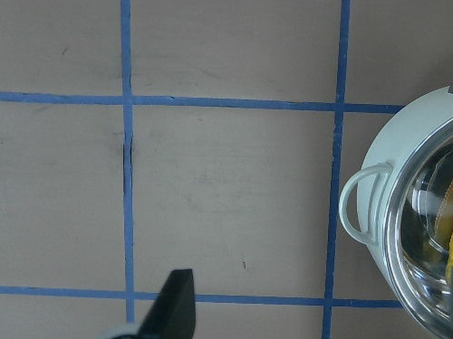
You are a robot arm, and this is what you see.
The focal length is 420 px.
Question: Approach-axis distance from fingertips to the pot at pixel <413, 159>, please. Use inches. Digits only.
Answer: 7.4

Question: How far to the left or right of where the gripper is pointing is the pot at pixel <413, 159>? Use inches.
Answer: 3.7 right

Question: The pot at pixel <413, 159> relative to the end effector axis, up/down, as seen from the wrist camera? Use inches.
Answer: 0.4 up

